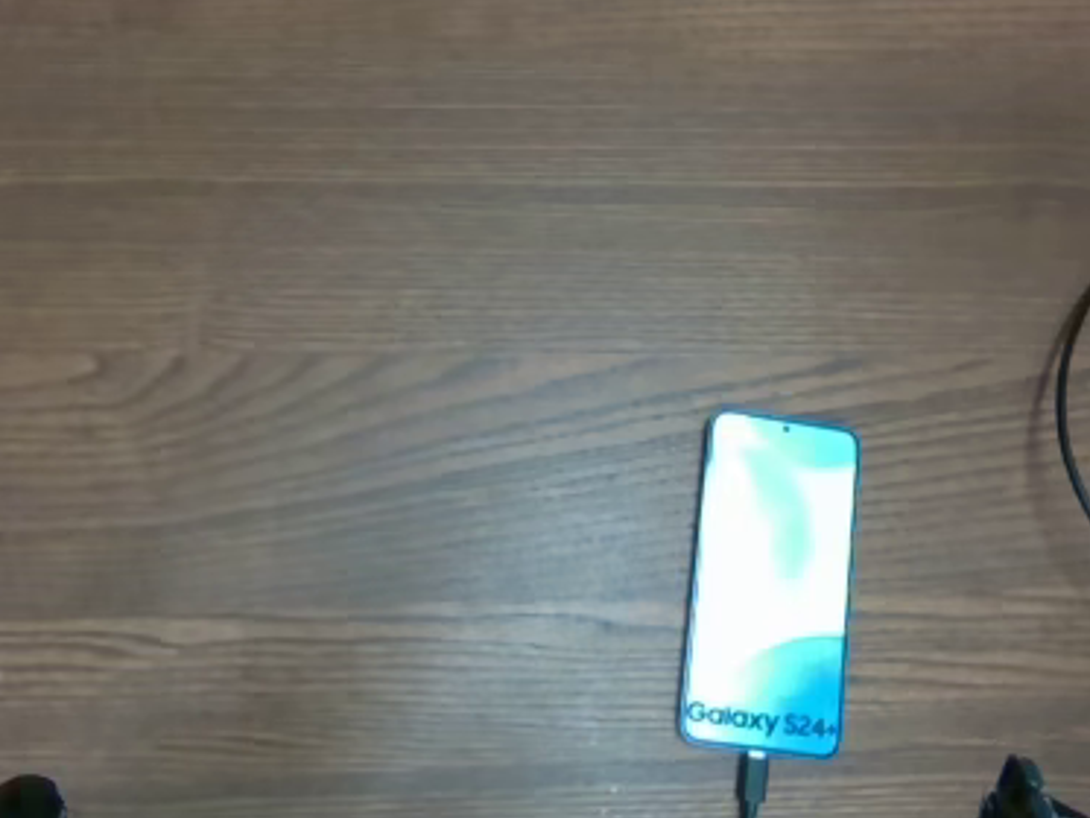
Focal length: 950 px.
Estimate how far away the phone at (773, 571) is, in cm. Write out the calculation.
Real size: about 15.8 cm
Opposite edges: (759, 749), (786, 418)
Size in pixels = sqrt((786 - 759)^2 + (749 - 418)^2) = 332 px
Depth = focal length * real size / size in pixels = 950 * 15.8 / 332 = 45.2 cm
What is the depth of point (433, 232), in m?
0.47
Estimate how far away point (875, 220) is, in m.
0.50
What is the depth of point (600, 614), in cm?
44.3
